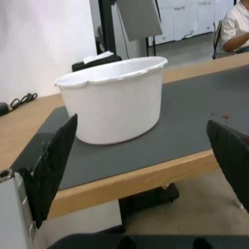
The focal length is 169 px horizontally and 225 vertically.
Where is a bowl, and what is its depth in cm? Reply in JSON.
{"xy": [114, 100], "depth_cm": 27.2}
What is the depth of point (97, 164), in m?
0.27
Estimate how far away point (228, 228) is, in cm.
104.1
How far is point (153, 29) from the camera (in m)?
1.82
